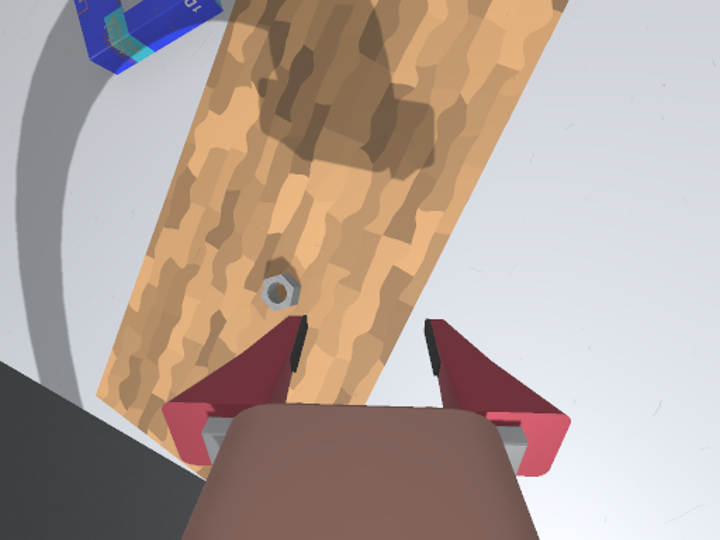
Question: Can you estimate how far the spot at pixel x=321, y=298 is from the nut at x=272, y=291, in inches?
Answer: Roughly 1.6in.

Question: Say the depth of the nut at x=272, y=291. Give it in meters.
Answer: Depth: 0.265m.

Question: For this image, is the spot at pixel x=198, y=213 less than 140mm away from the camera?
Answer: no

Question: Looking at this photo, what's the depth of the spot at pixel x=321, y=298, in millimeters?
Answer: Roughly 261mm.

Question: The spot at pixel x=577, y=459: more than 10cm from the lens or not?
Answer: yes

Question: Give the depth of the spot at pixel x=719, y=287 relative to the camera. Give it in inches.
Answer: 7.7in.

